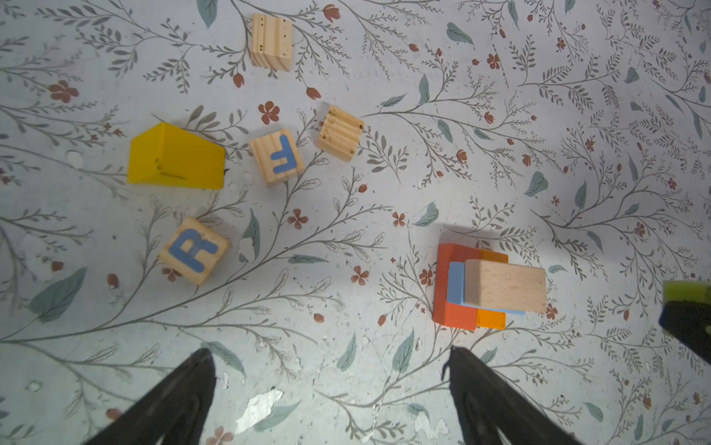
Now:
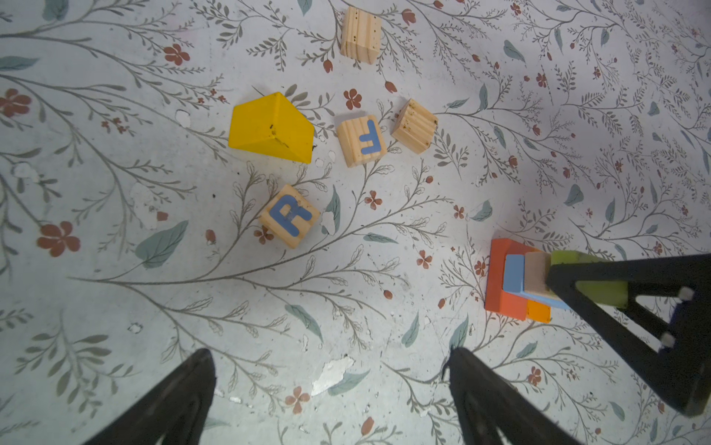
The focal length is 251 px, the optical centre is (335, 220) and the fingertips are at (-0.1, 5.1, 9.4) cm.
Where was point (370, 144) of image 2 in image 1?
[283, 161]
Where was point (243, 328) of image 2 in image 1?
[155, 372]
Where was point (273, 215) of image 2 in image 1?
[173, 252]
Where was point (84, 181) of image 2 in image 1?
out of view
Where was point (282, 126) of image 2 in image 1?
[170, 158]
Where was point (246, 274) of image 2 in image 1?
[155, 316]
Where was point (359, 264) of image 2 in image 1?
[283, 290]
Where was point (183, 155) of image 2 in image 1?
[77, 198]
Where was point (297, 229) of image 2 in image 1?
[201, 264]
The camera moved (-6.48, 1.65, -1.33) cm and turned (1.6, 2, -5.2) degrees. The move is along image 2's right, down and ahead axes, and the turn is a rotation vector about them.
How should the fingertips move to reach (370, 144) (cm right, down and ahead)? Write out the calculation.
Match in image 1: (283, 161)
Lens distortion: small
With the camera's turn undone = (283, 161) rotated by (-1.6, -2, 5.2) degrees = (279, 163)
Parallax in x = 279 - 370 = -91 px
Pixels from centre = 279 - 335 = -56 px
Depth = (focal length * move right - pixels from centre * move ahead) / parallax = (251 * (-6.48) - (-56) * (-1.33)) / (-91) = (-1626.48 - 74.48) / (-91) = -1700.96 / (-91) = 18.7 cm
Right of the camera ≈ 2.6 cm
Down from the camera ≈ -5.3 cm
From the fingertips = (right, down, depth) - fingertips = (2.6, -5.3, 18.7) - (-0.1, 5.1, 9.4) = (2.7, -10.4, 9.3) cm
Would closing now pinch that exact spot? no
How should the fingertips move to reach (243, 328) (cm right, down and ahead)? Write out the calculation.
Match in image 1: (155, 372)
Lens distortion: small
With the camera's turn undone = (155, 372) rotated by (-1.6, -2, 5.2) degrees = (124, 368)
Parallax in x = 124 - 243 = -119 px
Pixels from centre = 124 - 335 = -211 px
Depth = (focal length * move right - pixels from centre * move ahead) / parallax = (251 * (-6.48) - (-211) * (-1.33)) / (-119) = (-1626.48 - 280.63) / (-119) = -1907.11 / (-119) = 16.0 cm
Right of the camera ≈ -5.8 cm
Down from the camera ≈ 6.5 cm
From the fingertips = (right, down, depth) - fingertips = (-5.8, 6.5, 16.0) - (-0.1, 5.1, 9.4) = (-5.7, 1.4, 6.6) cm
Would closing now pinch that exact spot? no
